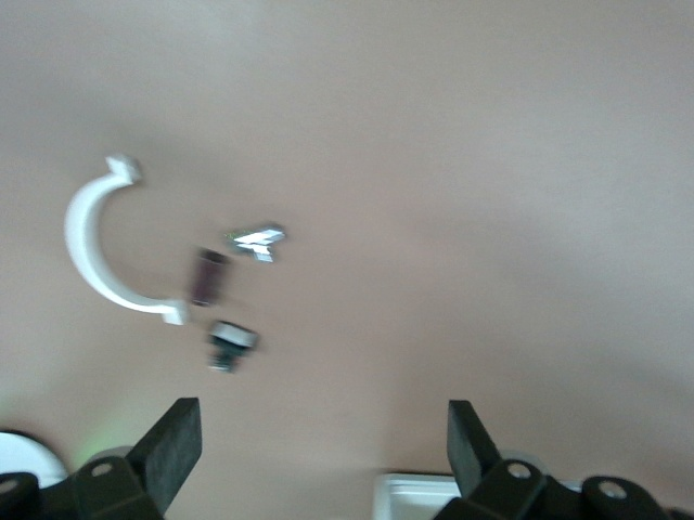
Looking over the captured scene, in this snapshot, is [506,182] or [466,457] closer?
[466,457]

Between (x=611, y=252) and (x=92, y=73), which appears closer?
(x=92, y=73)

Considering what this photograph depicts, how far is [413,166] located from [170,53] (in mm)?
275

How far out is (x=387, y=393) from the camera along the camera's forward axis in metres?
0.547

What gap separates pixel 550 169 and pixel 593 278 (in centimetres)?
14.3

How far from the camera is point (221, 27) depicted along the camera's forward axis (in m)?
0.415

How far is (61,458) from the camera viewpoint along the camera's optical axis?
1.977 feet

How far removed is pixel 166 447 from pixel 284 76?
1.289ft

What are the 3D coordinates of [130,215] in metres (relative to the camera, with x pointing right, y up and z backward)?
(-0.253, 0.057, -0.482)

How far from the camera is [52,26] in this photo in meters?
0.420

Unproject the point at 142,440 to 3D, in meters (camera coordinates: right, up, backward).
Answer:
(-0.059, -0.050, -0.119)

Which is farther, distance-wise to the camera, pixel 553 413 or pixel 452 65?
pixel 553 413

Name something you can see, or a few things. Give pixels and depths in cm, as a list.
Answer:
- switch [230,338]: 50.6 cm

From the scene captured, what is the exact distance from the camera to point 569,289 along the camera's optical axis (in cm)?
49.2

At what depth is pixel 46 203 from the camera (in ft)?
1.576

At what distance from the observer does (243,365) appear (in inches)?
21.25

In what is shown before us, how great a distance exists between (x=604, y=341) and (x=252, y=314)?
0.434 metres

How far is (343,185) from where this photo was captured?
18.17 inches
